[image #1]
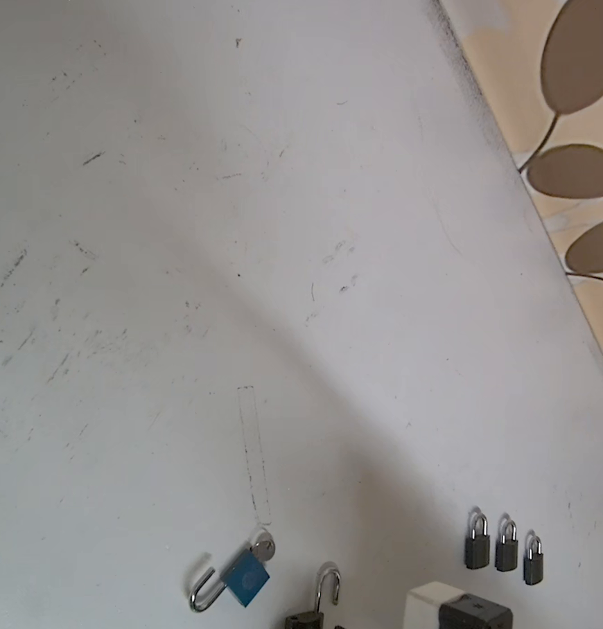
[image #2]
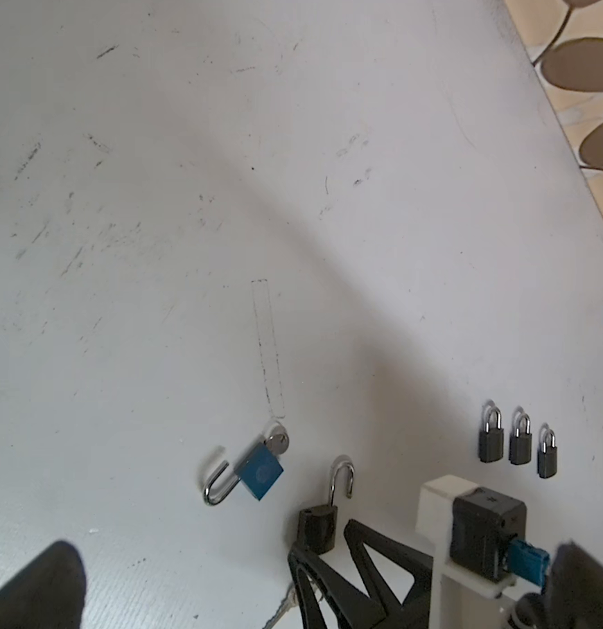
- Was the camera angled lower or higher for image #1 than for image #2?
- higher
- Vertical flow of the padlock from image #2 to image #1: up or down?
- down
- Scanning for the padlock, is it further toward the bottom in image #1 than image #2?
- yes
